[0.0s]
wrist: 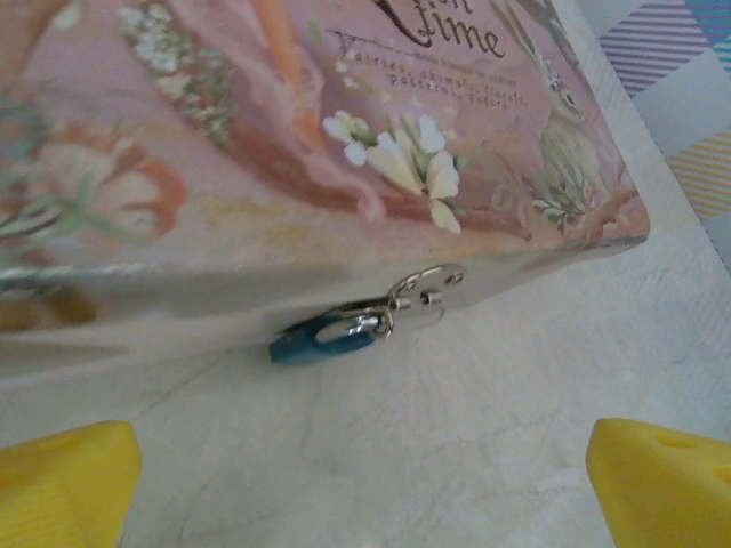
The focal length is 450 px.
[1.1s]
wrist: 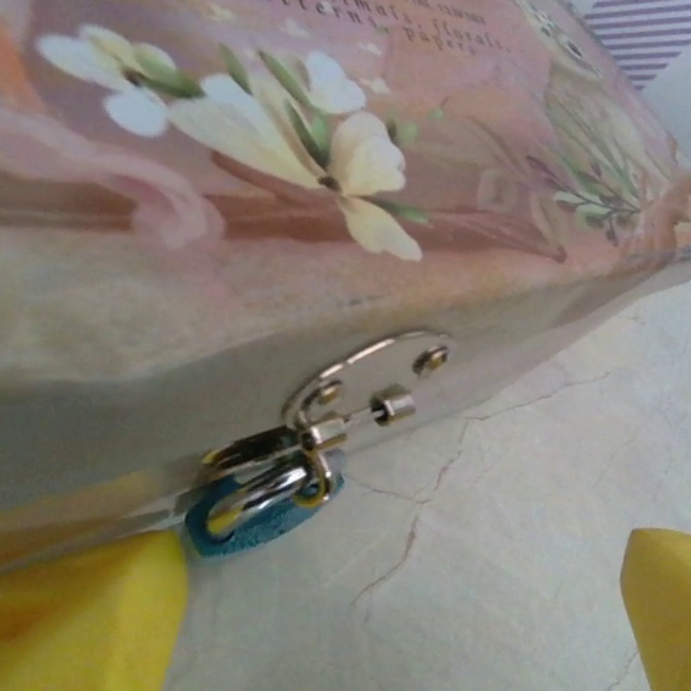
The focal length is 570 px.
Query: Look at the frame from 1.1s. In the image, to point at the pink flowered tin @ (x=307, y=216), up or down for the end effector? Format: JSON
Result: {"result": "up"}
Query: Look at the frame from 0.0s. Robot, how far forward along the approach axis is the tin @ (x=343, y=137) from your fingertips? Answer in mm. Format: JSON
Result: {"result_mm": 25}
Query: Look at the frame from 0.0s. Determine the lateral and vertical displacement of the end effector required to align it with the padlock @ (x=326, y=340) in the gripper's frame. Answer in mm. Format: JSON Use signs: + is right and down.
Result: {"right_mm": -9, "down_mm": -6}
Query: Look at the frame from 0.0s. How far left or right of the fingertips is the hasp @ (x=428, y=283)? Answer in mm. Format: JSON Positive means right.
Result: {"right_mm": 16}
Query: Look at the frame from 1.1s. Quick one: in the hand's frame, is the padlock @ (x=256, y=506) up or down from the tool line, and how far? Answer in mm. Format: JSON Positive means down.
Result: {"down_mm": -14}
